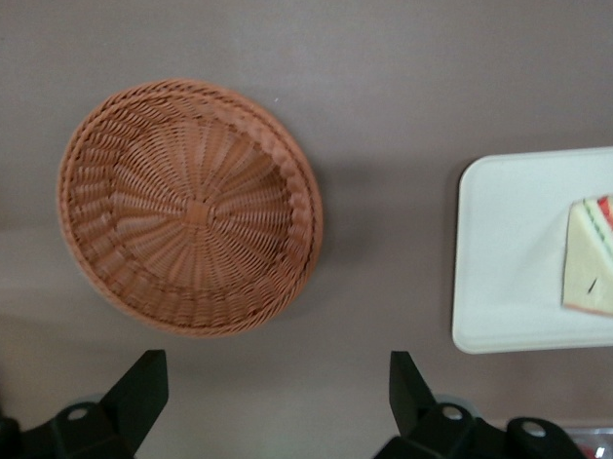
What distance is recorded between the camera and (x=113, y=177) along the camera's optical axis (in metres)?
0.45

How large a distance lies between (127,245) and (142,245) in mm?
19

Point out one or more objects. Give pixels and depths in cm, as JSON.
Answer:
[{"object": "sandwich", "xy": [593, 259], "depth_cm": 47.1}, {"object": "basket", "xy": [191, 206], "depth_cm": 45.1}, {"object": "tray", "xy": [512, 249], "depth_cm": 47.2}]

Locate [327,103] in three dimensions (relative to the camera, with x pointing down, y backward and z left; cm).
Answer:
(-14.2, -42.7, -2.4)

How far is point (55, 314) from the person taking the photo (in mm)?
521

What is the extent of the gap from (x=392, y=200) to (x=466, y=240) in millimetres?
108

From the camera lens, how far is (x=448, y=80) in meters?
0.42

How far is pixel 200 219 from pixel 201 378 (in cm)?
24.9

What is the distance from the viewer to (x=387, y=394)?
1.800 feet

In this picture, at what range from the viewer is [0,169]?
460mm

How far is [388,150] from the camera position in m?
0.44

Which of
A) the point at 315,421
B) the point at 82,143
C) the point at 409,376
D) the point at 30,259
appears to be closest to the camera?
the point at 409,376

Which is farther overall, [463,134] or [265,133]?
[463,134]

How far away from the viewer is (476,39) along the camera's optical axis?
404 millimetres

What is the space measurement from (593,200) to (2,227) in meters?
0.73

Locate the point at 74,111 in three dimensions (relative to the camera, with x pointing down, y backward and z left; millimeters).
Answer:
(-136, -437, 267)

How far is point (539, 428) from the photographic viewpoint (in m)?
0.09

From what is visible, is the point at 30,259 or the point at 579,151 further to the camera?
the point at 30,259
